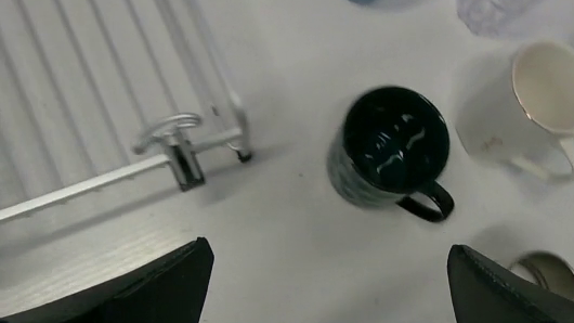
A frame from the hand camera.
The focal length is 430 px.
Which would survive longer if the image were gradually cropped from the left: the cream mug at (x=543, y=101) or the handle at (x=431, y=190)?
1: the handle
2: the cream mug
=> 2
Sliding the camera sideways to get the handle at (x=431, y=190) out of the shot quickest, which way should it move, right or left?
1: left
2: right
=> 1
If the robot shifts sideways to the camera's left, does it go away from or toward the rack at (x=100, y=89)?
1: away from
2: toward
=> 2
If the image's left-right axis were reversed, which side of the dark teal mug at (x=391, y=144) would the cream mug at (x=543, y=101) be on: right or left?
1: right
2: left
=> 2
